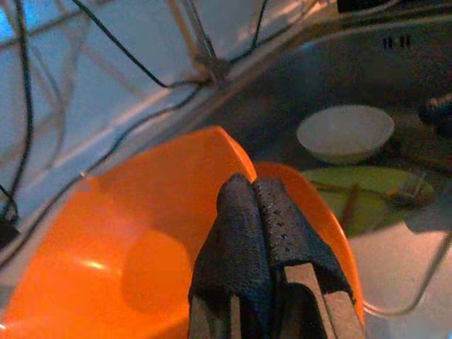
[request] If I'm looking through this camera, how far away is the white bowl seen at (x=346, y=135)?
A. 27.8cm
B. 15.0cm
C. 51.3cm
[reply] C.
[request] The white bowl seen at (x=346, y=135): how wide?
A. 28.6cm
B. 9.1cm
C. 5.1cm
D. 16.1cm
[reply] D.
